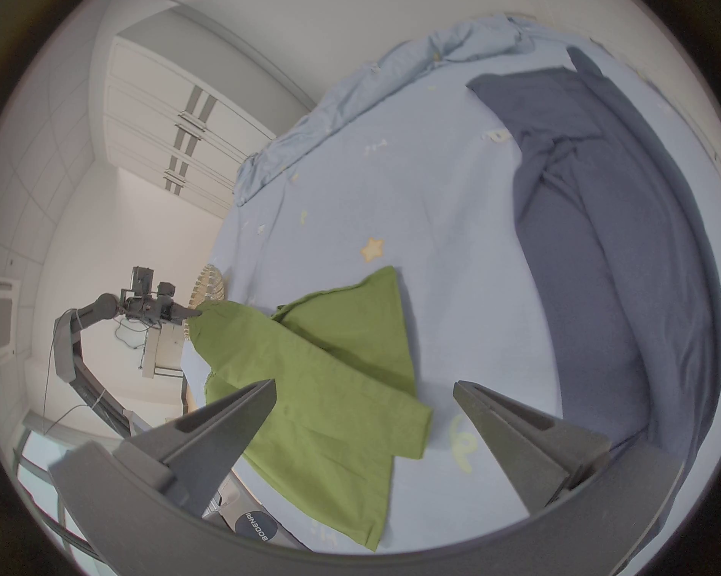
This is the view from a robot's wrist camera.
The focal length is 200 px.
Prompt: What is the range offset of the point at (290,166) behind the point at (332,175)?
Response: About 22.1 centimeters.

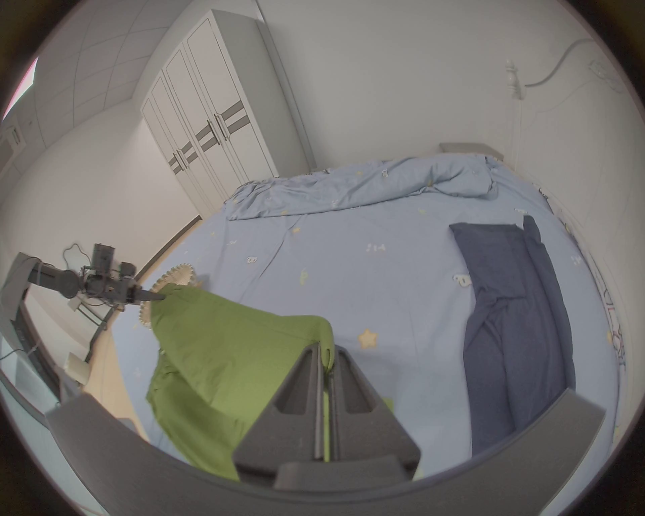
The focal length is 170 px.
Prompt: What is the range offset of the point at (319,254) behind the point at (473,342)?
Response: About 27.3 centimeters.

